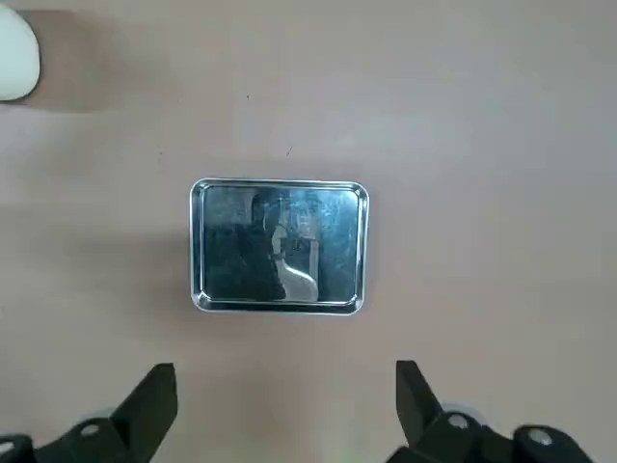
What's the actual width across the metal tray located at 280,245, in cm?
Approximately 27.0 cm.
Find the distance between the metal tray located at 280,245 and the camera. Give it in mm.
The depth is 575 mm.
